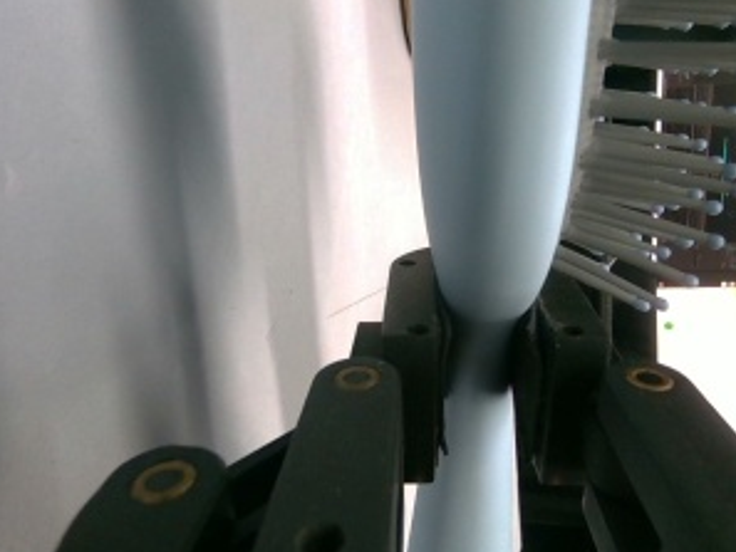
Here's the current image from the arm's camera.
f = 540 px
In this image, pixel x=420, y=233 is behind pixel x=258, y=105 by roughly 10.0 cm.
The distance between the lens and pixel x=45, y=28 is 8.2 cm.
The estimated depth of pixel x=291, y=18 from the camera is 13.8 cm.
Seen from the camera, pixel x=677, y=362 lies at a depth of 148.3 cm.
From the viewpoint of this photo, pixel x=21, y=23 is 7.9 cm away.
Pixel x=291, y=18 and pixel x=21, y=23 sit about 7.2 cm from each other.
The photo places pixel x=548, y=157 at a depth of 6.9 cm.
